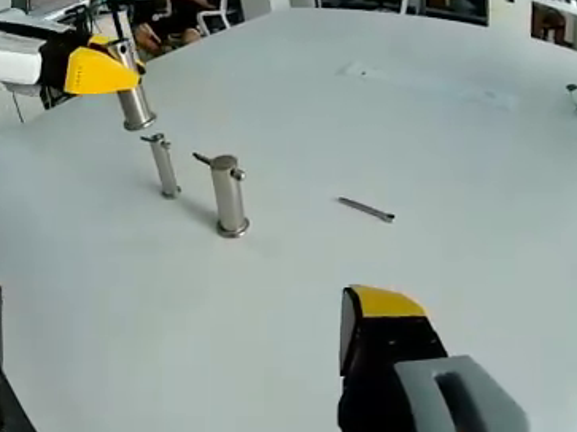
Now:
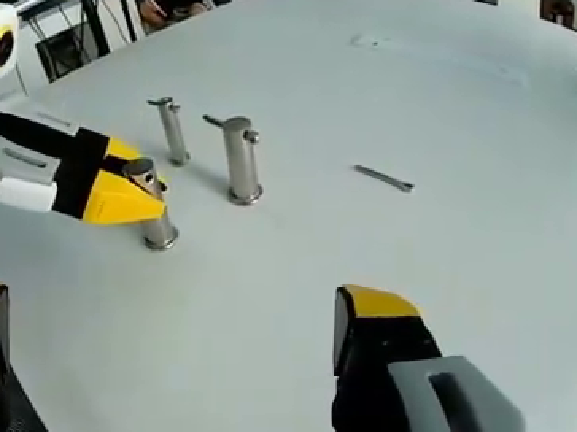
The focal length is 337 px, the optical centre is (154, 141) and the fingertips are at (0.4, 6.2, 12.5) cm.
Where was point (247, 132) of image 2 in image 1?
[233, 170]
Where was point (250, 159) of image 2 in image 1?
[237, 195]
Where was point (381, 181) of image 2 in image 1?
[364, 212]
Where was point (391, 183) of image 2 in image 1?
[374, 214]
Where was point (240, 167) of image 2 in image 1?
[228, 202]
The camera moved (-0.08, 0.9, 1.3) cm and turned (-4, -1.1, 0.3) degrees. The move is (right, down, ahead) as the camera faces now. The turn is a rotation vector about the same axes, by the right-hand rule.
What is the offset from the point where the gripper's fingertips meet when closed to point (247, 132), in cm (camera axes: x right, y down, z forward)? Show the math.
Match in image 1: (233, 170)
Lens distortion: small
Without the rotation = (233, 170) rotated by (4, 1.1, -0.3) degrees = (240, 146)
Shift in y = 146 - 132 = 14 px
Pixels from centre = 146 - 141 = 5 px
Depth = (focal length · move down - pixels from centre · move ahead) / shift = (337 · 0.9 - 5 · 1.3) / 14 = (303.3 - 6.5) / 14 = 296.8 / 14 = 21.2 cm
Right of the camera = (x - centre x) · depth / focal length = (247 - 154) · 21.2 / 337 = 5.9 cm
Down from the camera = (y - centre y) · depth / focal length = (132 - 141) · 21.2 / 337 = -0.6 cm
From the fingertips = (right, down, depth) - fingertips = (5.9, -0.6, 21.2) - (0.4, 6.2, 12.5) = (5.5, -6.8, 8.7) cm
If I closed now, would that point be between the fingertips? no
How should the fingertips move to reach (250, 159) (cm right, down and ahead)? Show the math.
Match in image 1: (237, 195)
Lens distortion: small
Without the rotation = (237, 195) rotated by (4, 1.1, -0.3) degrees = (243, 171)
Shift in y = 171 - 159 = 12 px
Pixels from centre = 171 - 141 = 30 px
Depth = (focal length · move down - pixels from centre · move ahead) / shift = (337 · 0.9 - 30 · 1.3) / 12 = (303.3 - 39) / 12 = 264.3 / 12 = 22.0 cm
Right of the camera = (x - centre x) · depth / focal length = (250 - 154) · 22.0 / 337 = 6.3 cm
Down from the camera = (y - centre y) · depth / focal length = (159 - 141) · 22.0 / 337 = 1.2 cm
From the fingertips = (right, down, depth) - fingertips = (6.3, 1.2, 22.0) - (0.4, 6.2, 12.5) = (5.9, -5.0, 9.5) cm
If I closed now, would that point be between the fingertips? no
